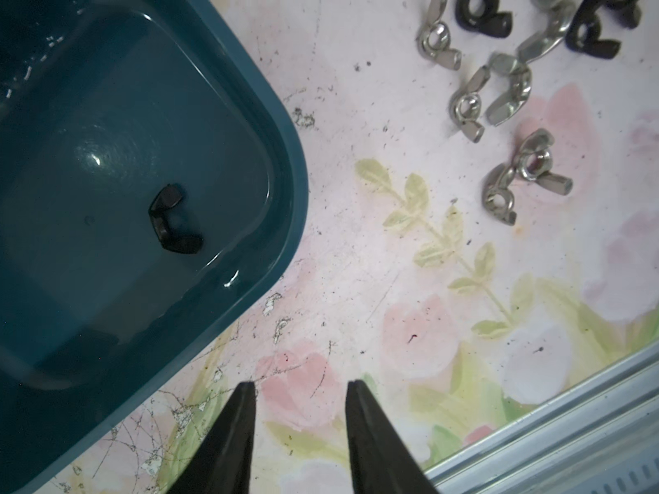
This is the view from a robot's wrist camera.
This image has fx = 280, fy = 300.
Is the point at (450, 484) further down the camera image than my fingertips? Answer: Yes.
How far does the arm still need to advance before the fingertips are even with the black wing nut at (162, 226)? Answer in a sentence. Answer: The black wing nut at (162, 226) is 0.088 meters ahead.
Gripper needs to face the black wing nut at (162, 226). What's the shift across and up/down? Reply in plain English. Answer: 0.082 meters to the left and 0.022 meters up in the gripper's own frame.
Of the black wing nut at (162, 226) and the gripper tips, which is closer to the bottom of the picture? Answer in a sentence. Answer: The gripper tips are closer to the bottom edge than the black wing nut at (162, 226).
